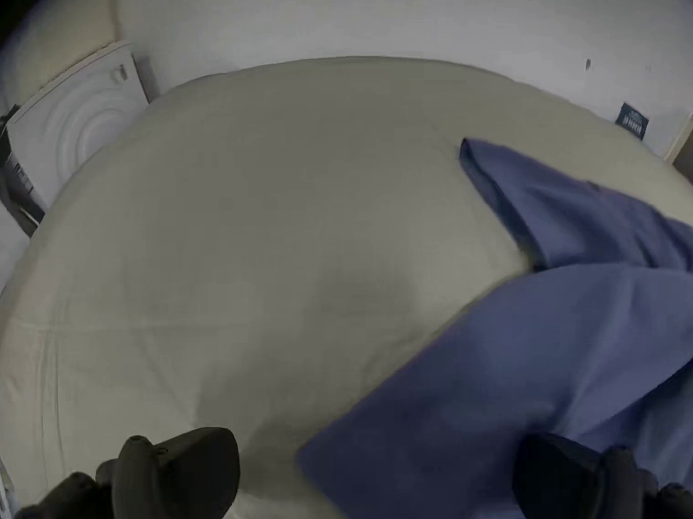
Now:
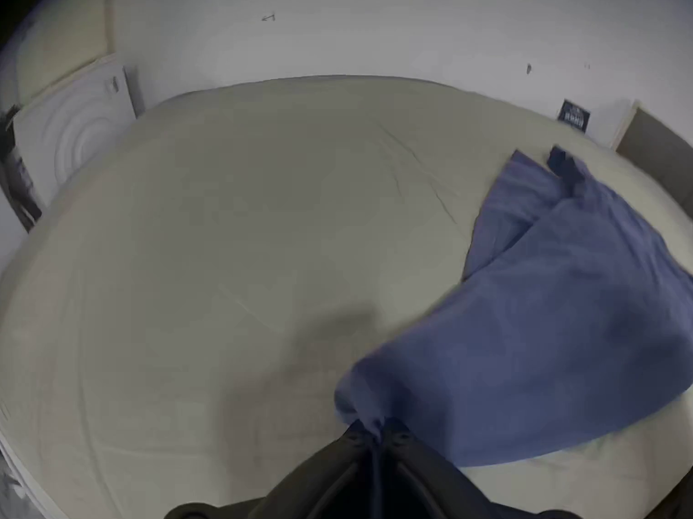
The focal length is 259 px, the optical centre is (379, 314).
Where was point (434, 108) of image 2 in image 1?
[496, 103]
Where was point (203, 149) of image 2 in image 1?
[189, 160]
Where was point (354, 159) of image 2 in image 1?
[397, 191]
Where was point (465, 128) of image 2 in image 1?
[540, 135]
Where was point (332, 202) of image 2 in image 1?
[360, 296]
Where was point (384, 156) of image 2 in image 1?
[445, 186]
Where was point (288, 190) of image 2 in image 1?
[286, 258]
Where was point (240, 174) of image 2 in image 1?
[221, 213]
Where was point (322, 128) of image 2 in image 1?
[349, 128]
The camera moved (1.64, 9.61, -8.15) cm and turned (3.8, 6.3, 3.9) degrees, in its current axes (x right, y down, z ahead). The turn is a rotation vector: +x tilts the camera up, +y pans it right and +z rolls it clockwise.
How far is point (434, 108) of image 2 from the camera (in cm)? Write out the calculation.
Match in image 1: (496, 103)
Lens distortion: too large to triangulate
Depth ~ 42.1 cm
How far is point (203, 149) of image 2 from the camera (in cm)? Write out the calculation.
Match in image 1: (189, 160)
Lens distortion: too large to triangulate
Depth ~ 26.2 cm
